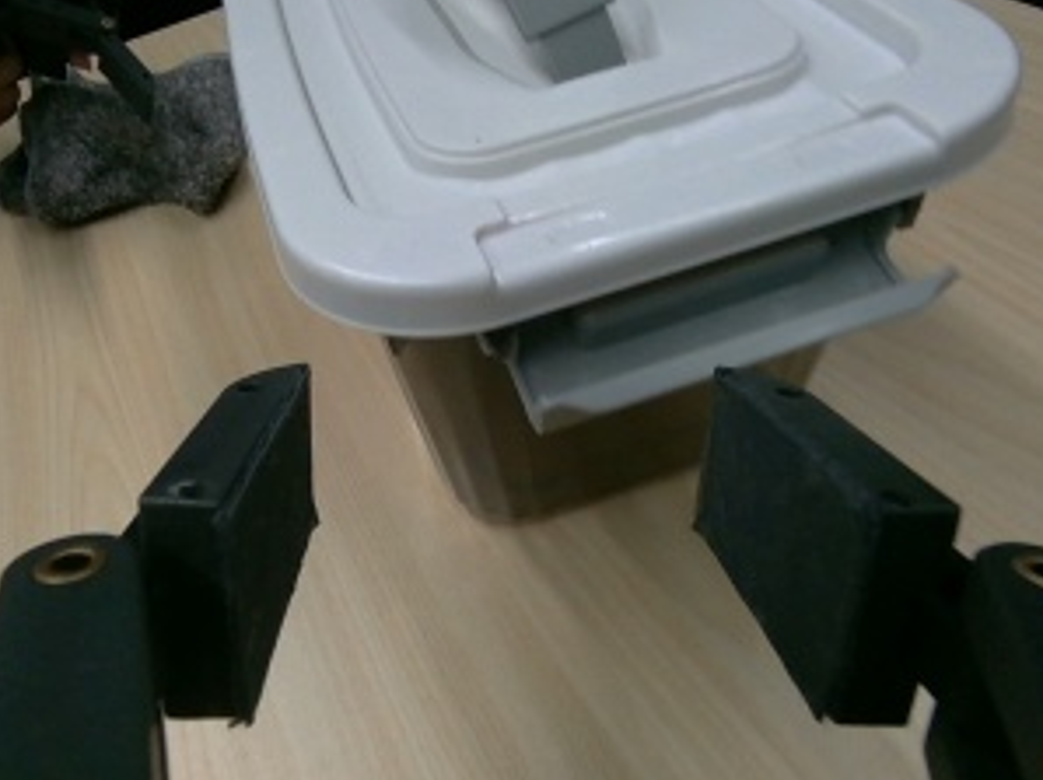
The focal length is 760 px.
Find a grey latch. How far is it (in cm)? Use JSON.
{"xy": [722, 320], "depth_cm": 16.1}
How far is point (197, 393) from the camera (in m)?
0.321
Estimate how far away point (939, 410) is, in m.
0.258
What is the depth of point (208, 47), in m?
0.552
